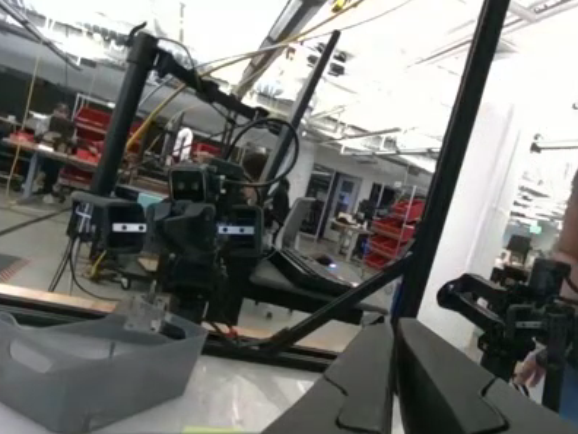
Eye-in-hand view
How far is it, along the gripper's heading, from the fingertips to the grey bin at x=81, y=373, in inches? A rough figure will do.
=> 9
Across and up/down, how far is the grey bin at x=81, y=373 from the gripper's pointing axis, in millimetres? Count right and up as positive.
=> (-232, -166)
